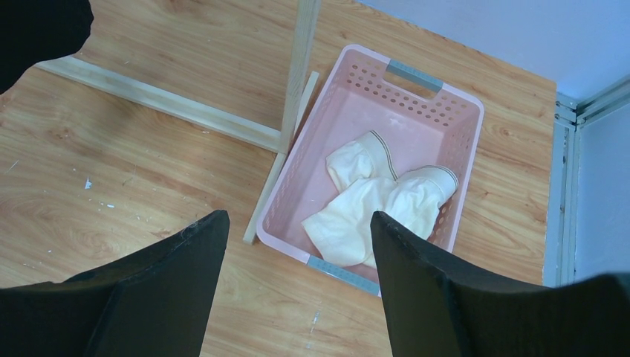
Q: Is the cream-white underwear at column 375, row 201 situated farther than 36 cm from the tips of the gripper's fingers, straight-line? Reply YES or NO.
A: NO
Q: is the pink basket at column 446, row 111 on the right or left of the robot hand in this shot?
A: right
